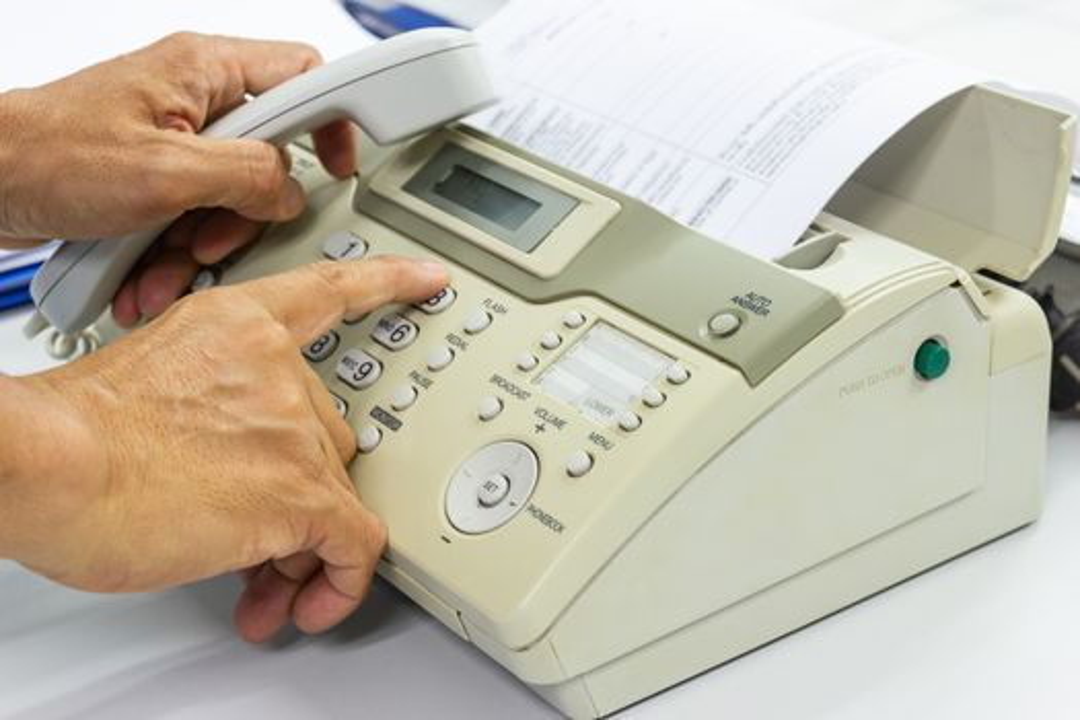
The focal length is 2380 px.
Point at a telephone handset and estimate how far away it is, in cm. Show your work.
Position in the image: (278, 116)
Endpoints: (36, 297), (472, 38)
Size in pixels = √((472 - 36)² + (297 - 38)²) = 507 px
Physical size ≈ 19.9 cm
Distance from the camera = focal length · physical size / size in pixels = 2380 · 19.9 / 507 = 93.4 cm
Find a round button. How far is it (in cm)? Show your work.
Position in the image: (490, 486)
Endpoints: (453, 525), (529, 447)
Size in pixels = √((529 - 453)² + (525 - 447)²) = 109 px
Physical size ≈ 3.7 cm
Distance from the camera = focal length · physical size / size in pixels = 2380 · 3.7 / 109 = 80.8 cm
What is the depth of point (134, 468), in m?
0.801
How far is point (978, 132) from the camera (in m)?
0.878
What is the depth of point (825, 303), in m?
0.806
